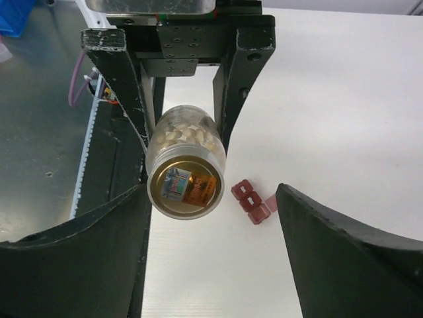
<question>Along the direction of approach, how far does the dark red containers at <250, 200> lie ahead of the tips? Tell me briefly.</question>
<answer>The dark red containers at <250, 200> is 176 mm ahead.</answer>
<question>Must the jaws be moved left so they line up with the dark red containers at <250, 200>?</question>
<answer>no</answer>
